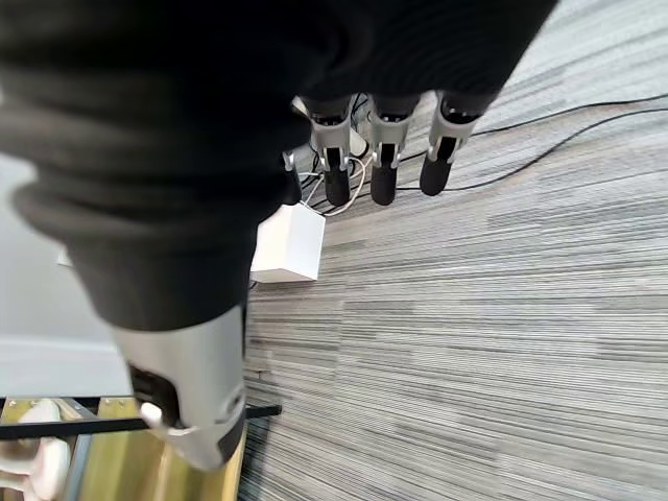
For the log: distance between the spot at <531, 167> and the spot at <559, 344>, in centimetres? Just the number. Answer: 33.4
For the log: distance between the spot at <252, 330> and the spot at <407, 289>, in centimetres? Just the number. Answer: 60.3
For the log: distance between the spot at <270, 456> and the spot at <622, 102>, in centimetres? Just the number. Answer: 107.9
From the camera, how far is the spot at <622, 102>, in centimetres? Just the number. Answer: 54.5
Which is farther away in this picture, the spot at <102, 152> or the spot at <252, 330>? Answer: spot at <252, 330>
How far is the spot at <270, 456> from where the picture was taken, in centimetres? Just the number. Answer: 89.0
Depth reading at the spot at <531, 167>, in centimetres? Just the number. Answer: 63.0
